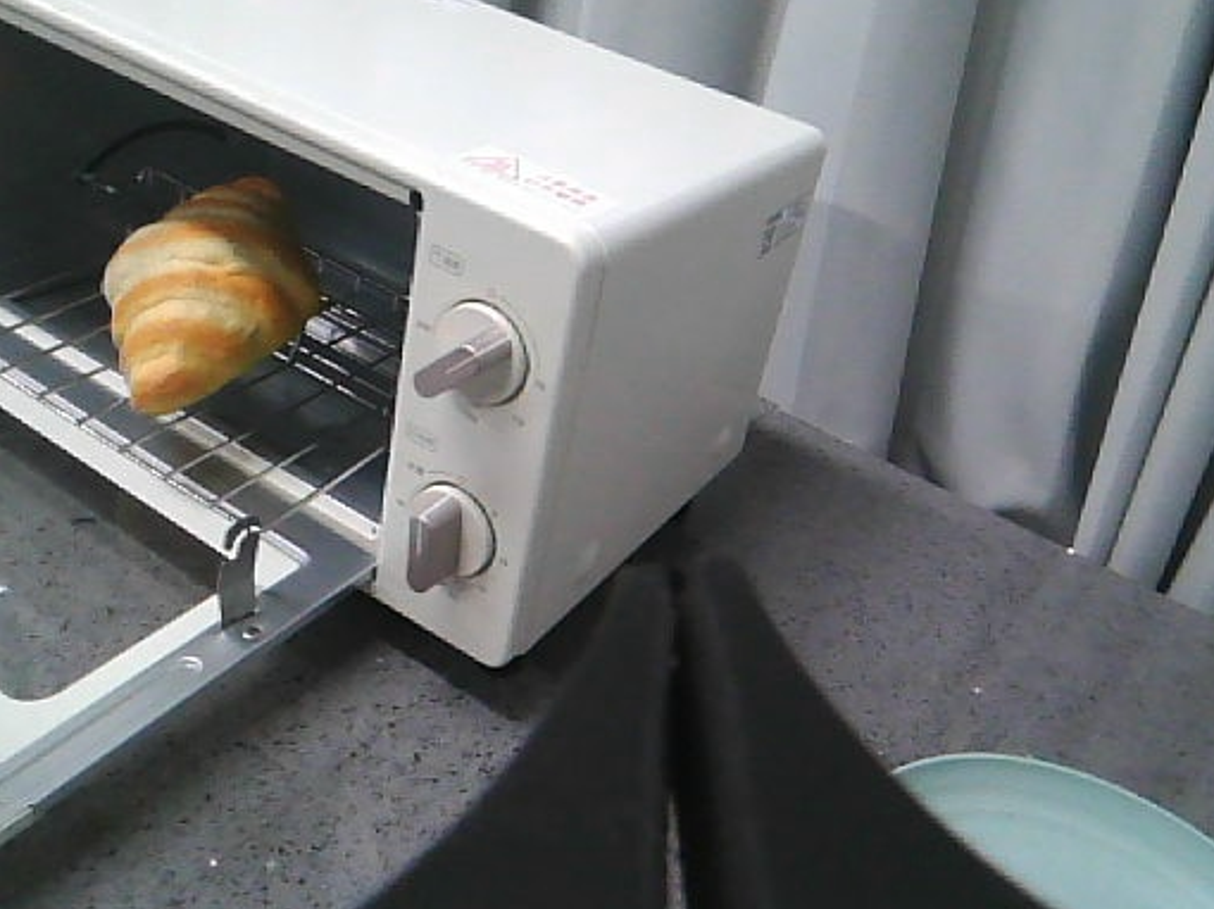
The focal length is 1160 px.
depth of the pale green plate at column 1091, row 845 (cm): 44.8
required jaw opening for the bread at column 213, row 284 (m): 0.084
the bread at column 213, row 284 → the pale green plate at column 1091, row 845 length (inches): 16.0
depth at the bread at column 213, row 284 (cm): 46.8
